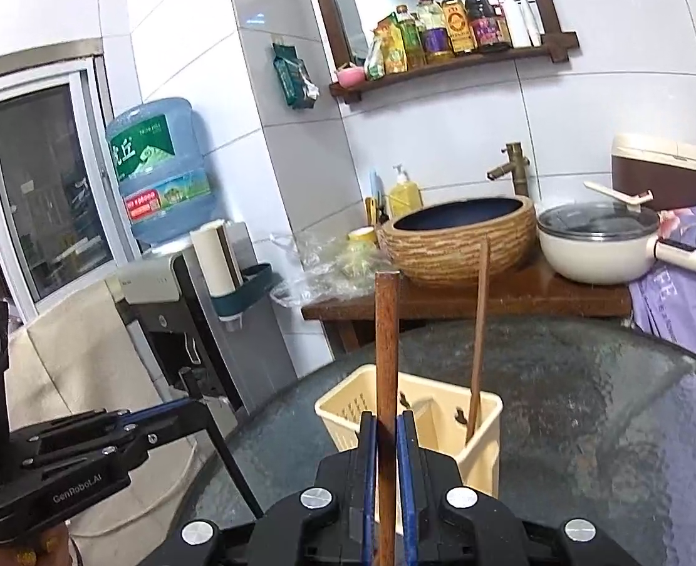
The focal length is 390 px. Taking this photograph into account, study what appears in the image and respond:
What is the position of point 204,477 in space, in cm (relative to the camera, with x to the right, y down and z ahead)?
(-21.5, 27.3, 48.0)

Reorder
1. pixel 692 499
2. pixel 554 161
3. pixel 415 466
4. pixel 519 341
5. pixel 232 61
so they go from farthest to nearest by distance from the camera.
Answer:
pixel 554 161
pixel 232 61
pixel 519 341
pixel 692 499
pixel 415 466

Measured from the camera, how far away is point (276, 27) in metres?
0.958

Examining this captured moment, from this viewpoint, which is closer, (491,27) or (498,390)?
(498,390)

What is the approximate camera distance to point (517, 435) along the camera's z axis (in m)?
0.399

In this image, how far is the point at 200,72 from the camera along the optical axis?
0.940 meters

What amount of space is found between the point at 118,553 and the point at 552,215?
1553mm

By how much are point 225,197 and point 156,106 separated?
1.134ft

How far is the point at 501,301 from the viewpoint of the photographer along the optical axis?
2.402 ft

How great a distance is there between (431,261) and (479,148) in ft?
1.581

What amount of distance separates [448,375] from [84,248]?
3.654 feet

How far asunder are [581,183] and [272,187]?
0.868 metres

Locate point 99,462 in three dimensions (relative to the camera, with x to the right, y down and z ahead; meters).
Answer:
(-0.109, 0.072, 0.127)

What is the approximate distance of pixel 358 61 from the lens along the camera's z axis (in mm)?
1132

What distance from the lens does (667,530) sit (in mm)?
202

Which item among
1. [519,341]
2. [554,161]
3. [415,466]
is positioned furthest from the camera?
[554,161]

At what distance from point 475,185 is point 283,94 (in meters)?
0.631

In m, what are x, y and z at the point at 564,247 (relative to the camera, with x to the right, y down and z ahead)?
(0.418, -0.079, 0.668)

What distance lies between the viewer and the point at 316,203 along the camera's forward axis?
1108 millimetres

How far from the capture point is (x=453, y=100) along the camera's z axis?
1045mm

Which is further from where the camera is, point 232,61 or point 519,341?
point 232,61

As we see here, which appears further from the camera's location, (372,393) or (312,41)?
(312,41)

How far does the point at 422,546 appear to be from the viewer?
0.062 m
